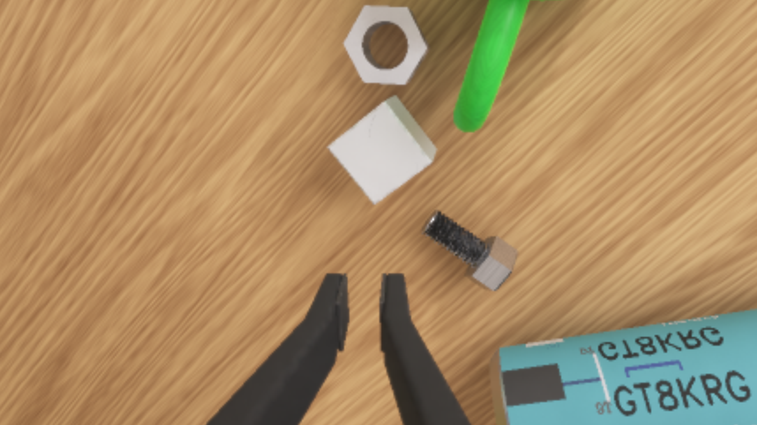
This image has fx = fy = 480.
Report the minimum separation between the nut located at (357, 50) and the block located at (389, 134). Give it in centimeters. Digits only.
0.5
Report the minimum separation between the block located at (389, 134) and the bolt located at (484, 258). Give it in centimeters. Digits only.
1.8
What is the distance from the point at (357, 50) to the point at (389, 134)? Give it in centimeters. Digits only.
3.3
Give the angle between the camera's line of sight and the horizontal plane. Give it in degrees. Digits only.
69
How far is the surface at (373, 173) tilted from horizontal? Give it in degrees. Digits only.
0
